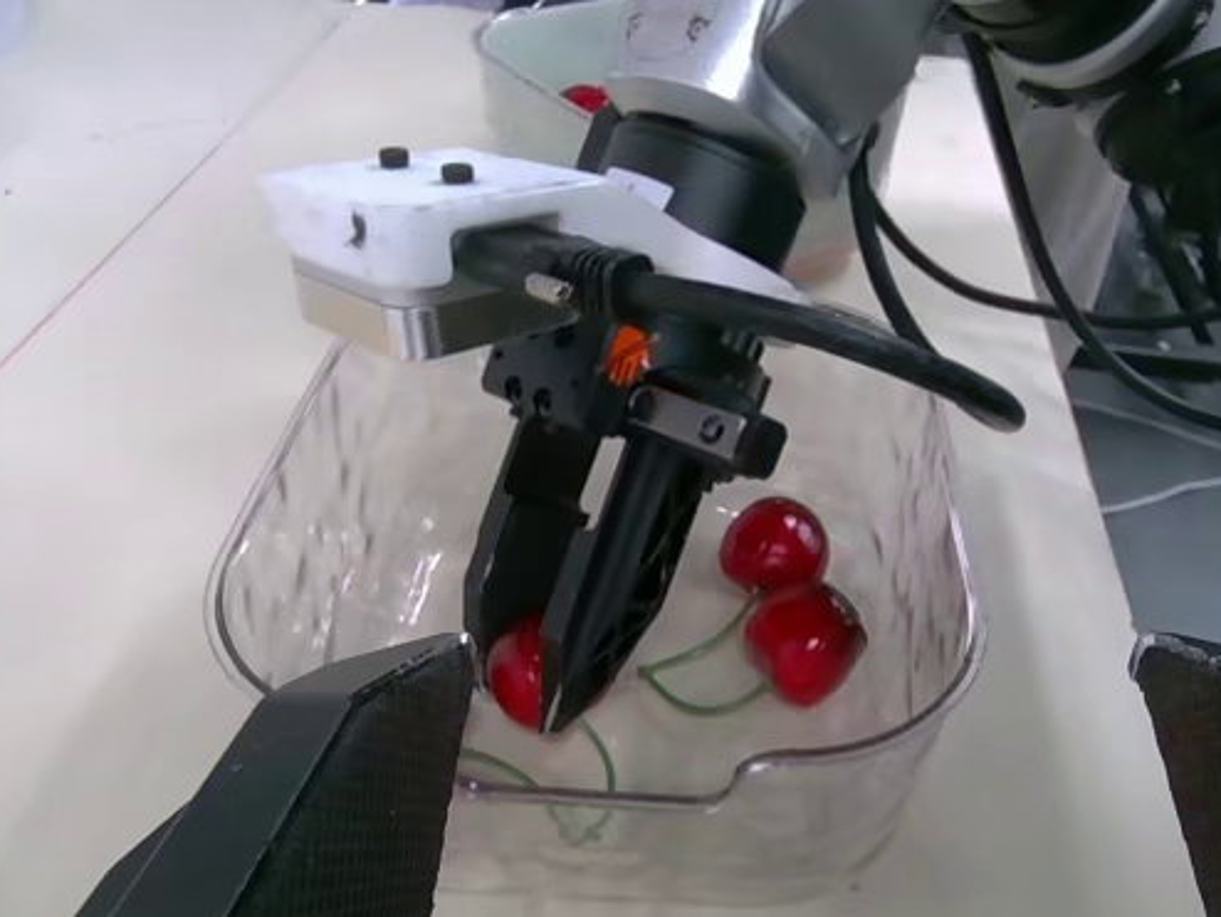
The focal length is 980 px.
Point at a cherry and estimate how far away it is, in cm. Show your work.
Location: (802, 631)
Endpoints: (768, 593), (842, 682)
Apparent size = √((842 - 768)² + (682 - 593)²) = 116 px
True size ≈ 3.2 cm
Distance from the camera = focal length × true size / apparent size = 980 × 3.2 / 116 = 27.0 cm
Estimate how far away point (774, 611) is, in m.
0.26
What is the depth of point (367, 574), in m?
0.27
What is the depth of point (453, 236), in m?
0.16
